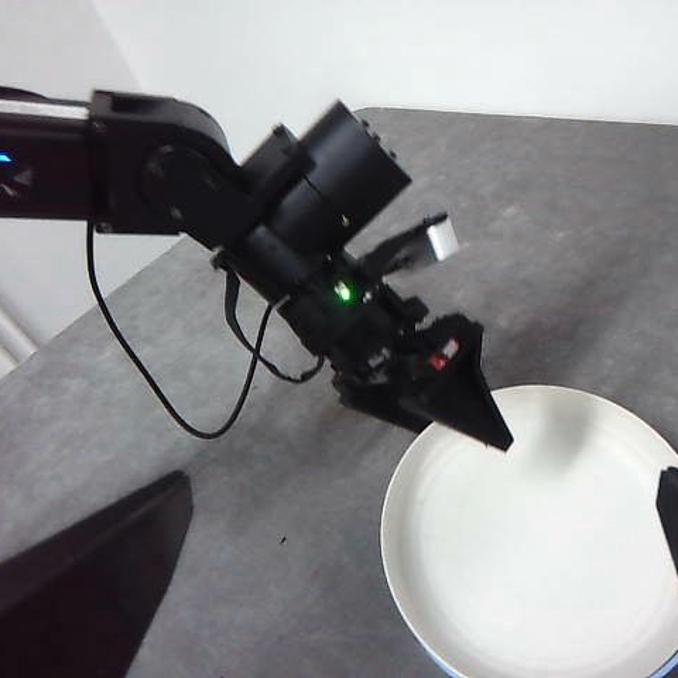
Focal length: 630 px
* **tool tip to the white plate located at <538, 551> along axis (millimeters):** 235
* **the white plate located at <538, 551> up/down offset (gripper frame) (millimeters):** 211 down
* **L/R of the white plate located at <538, 551> w.r.t. gripper:** right
